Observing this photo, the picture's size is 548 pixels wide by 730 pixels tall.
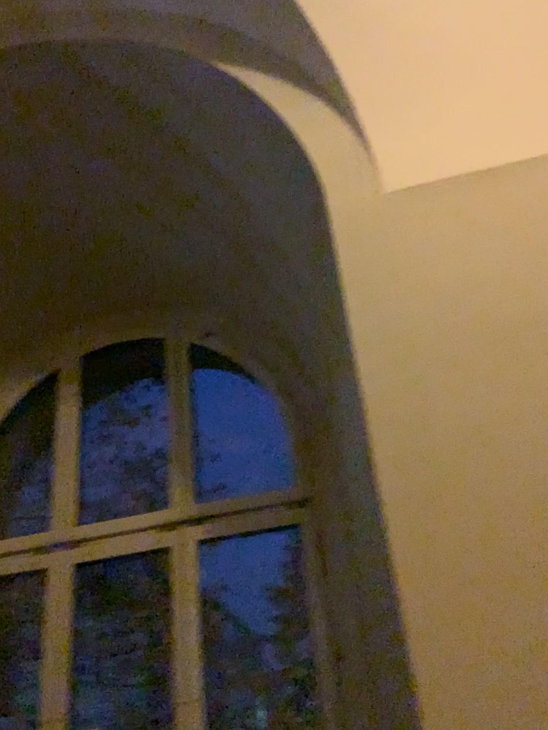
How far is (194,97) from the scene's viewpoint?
2.58 m

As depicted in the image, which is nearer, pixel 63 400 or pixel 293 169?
pixel 293 169

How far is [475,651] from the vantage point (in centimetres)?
144

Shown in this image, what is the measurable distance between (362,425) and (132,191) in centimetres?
183

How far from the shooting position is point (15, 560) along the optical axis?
3266mm

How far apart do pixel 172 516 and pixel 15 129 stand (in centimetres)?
166

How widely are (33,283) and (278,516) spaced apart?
157cm

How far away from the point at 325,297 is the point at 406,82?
64 centimetres

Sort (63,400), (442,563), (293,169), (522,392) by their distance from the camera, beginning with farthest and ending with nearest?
(63,400) → (293,169) → (522,392) → (442,563)

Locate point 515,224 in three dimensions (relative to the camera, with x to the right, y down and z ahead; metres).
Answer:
(0.59, -0.34, 1.89)

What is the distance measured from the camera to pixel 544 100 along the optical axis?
2029 millimetres

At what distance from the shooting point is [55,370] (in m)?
3.74

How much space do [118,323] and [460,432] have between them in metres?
2.41

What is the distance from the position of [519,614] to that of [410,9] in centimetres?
161

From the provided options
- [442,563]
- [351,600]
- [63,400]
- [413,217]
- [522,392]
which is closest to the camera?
[442,563]

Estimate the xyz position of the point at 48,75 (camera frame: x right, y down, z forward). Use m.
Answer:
(-0.82, -1.06, 2.81)

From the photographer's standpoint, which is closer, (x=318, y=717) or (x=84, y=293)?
(x=318, y=717)

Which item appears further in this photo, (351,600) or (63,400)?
(63,400)

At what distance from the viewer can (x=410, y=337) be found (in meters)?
1.80

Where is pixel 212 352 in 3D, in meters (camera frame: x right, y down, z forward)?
(-0.29, -0.06, 3.74)

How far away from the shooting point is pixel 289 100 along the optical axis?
224cm

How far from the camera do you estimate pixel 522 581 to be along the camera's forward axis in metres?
1.49

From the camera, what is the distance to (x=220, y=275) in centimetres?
331
